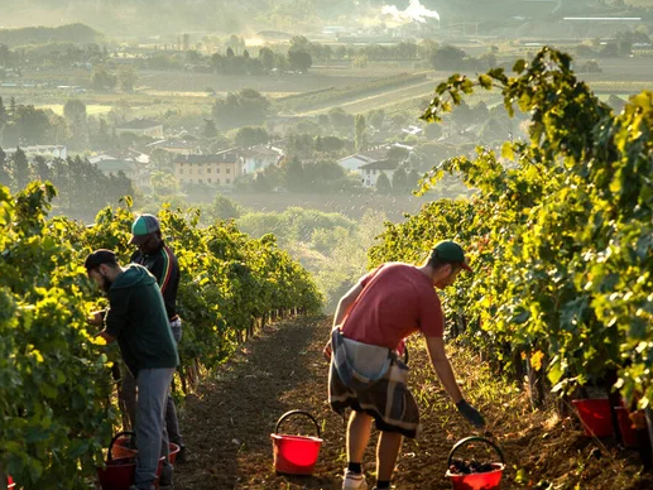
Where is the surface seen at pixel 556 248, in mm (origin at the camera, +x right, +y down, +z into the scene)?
(1403, 19, 7866)

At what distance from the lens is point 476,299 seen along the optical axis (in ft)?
46.5

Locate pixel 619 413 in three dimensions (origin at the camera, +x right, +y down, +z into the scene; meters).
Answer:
(1.94, 1.12, 8.52)

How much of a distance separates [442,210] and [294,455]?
12.8 m

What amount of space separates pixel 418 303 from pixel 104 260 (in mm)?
1982

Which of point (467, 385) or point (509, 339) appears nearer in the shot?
point (509, 339)

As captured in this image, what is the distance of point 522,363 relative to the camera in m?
14.1

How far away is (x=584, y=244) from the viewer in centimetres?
723

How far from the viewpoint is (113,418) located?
323 inches

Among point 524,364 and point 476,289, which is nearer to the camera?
point 476,289

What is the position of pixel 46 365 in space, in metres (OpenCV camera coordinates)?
(-1.59, 0.68, 7.32)

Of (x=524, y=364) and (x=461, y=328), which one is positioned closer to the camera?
(x=524, y=364)

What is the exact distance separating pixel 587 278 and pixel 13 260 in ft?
11.1

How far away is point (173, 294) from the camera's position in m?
9.15

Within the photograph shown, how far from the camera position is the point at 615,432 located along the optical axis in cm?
858

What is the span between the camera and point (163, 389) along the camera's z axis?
26.2 ft

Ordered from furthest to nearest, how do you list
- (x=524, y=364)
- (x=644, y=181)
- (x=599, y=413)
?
1. (x=524, y=364)
2. (x=599, y=413)
3. (x=644, y=181)

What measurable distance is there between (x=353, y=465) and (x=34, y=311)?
7.13 feet

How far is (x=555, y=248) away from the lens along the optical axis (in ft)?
25.8

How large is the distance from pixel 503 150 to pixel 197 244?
1157cm

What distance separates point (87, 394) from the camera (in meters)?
8.03

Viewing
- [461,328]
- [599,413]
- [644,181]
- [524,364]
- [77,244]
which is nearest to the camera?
[644,181]

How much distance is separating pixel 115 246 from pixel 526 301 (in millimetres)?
5294
